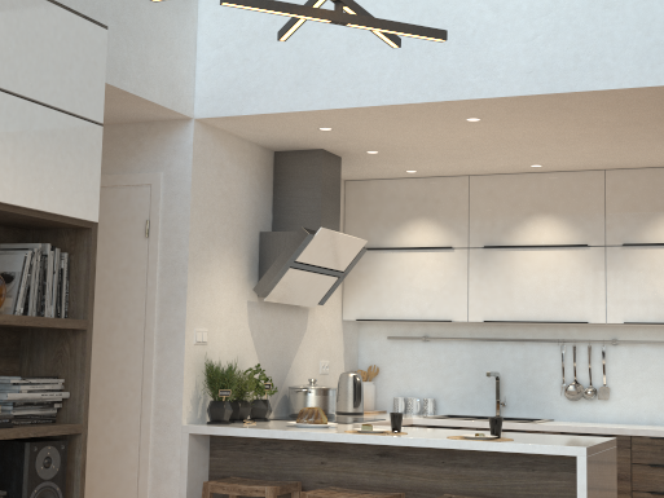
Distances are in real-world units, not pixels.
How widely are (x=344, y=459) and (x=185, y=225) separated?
55.5 inches

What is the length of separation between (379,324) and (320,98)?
2661 mm

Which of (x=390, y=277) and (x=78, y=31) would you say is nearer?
(x=78, y=31)

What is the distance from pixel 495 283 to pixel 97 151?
11.5ft

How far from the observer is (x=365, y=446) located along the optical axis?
557 centimetres

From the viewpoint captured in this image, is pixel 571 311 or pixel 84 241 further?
pixel 571 311

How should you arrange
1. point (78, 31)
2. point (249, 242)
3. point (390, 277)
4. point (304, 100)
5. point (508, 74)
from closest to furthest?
point (78, 31)
point (508, 74)
point (304, 100)
point (249, 242)
point (390, 277)

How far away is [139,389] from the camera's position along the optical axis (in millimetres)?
5824

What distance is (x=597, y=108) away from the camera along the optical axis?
5.43 metres

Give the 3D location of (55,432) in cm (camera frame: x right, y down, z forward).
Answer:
(-102, 67, 421)

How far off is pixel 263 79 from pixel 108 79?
2.94 ft

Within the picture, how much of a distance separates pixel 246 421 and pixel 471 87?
2.09m

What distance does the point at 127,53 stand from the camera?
17.3ft

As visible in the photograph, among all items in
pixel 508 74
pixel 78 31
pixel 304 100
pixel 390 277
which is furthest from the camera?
pixel 390 277

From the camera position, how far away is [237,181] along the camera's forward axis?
630 cm

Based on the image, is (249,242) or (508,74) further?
(249,242)

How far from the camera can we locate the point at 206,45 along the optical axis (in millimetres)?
5876

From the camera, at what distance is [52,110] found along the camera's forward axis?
4185mm

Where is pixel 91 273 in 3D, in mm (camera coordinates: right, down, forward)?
(-935, 95, 4436)

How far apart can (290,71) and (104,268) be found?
1.43 meters

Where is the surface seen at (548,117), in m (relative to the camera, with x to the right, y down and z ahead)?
(1.06, -0.65, 5.65)

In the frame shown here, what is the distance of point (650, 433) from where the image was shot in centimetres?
659

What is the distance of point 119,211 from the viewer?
5.98 meters
